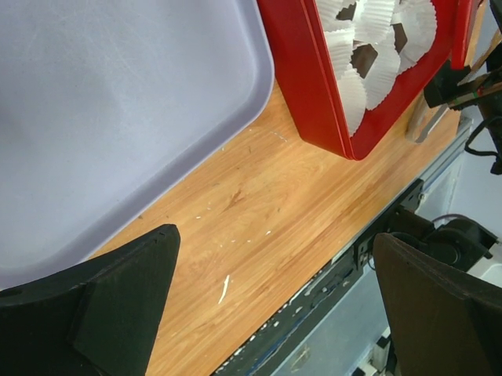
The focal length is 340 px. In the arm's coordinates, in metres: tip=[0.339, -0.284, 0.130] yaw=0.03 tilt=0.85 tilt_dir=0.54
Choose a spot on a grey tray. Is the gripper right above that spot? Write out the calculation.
Grey tray: pixel (97, 92)
Where the gripper would land: (152, 158)
Offset right in the image ≈ -0.026 m
Offset up in the image ≈ 0.047 m
Image right, in the arm's axes = (cos(yaw), sin(yaw)) = (cos(0.03), sin(0.03)) = (1.000, 0.030)
Image up, in the arm's axes = (-sin(yaw), cos(yaw)) = (-0.030, 1.000)
Move = offset right · image right + offset up · image up = -0.026 · (1.000, 0.030) + 0.047 · (-0.030, 1.000) = (-0.027, 0.046) m
New position = tip + move = (0.339, -0.284) + (-0.027, 0.046) = (0.312, -0.238) m
Length of the move = √((-0.027)² + 0.046²) = 0.053 m
Lined up (within 0.02 m)? 0.053 ≥ 0.02, so no
